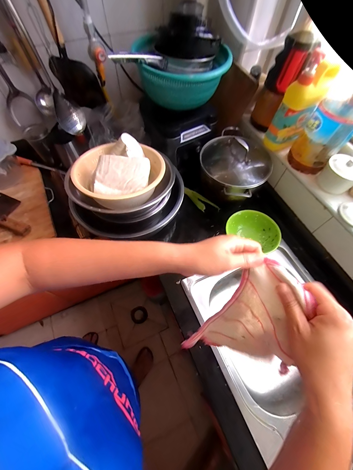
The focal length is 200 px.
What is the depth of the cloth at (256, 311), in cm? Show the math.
Endpoints: (267, 256), (188, 348)
Actual size ≈ 17.7 cm
Size in pixels = sqrt((267 - 188)^2 + (348 - 256)^2) = 121 px
Depth = focal length * actual size / size in pixels = 200 * 17.7 / 121 = 29.3 cm
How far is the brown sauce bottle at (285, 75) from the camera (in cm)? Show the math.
Endpoints: (306, 30), (255, 128)
Actual size ≈ 33.6 cm
Size in pixels = sqrt((306 - 255)^2 + (128 - 30)^2) = 110 px
Depth = focal length * actual size / size in pixels = 200 * 33.6 / 110 = 61.1 cm
